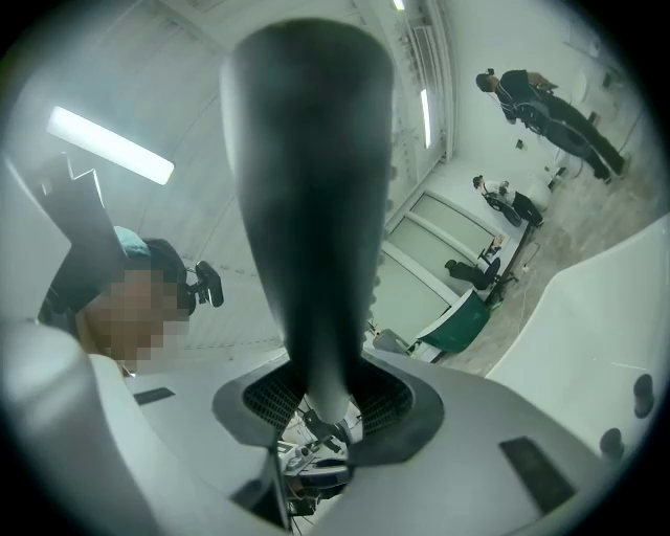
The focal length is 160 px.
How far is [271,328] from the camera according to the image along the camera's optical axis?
3.426m

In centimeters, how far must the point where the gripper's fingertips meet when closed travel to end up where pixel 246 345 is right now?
396.8

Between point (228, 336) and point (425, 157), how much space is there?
18.062ft

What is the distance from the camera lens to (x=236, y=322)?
2525 mm

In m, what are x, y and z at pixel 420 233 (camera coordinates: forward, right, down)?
(3.151, 1.934, -0.783)

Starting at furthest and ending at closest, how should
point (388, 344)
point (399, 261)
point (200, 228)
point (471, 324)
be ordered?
point (399, 261)
point (388, 344)
point (471, 324)
point (200, 228)

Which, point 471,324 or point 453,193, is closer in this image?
point 471,324

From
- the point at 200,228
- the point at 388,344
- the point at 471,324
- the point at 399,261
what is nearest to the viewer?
the point at 200,228

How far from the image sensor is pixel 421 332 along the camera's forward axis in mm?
2416

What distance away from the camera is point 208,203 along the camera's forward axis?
4.039ft

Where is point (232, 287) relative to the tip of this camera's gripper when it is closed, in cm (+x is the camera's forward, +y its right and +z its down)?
(192.7, -139.8, 19.7)

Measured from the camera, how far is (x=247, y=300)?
2.398m

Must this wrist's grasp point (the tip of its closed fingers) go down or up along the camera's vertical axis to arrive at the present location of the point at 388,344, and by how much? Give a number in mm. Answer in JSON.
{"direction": "down", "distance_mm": 1278}

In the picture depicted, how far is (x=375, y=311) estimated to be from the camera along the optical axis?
3.203 meters

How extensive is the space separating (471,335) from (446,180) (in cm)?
333.3

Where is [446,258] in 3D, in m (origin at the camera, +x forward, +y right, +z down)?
(2.794, 2.323, -0.238)

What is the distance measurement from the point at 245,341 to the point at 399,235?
164.95 inches

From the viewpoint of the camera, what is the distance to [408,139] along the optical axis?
210.7 cm

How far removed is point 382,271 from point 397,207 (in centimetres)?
149.0

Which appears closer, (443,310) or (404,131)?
(404,131)

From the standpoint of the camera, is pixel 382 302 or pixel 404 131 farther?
pixel 382 302

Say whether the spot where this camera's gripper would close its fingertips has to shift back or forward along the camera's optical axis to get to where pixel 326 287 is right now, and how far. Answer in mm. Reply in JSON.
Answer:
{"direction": "back", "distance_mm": 46}

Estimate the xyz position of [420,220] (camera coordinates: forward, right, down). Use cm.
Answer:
(310.2, 192.7, -107.7)

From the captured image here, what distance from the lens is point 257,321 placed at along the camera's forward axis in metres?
2.916

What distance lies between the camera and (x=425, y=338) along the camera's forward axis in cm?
214.6

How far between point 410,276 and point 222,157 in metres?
3.463

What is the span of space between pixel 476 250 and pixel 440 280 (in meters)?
0.994
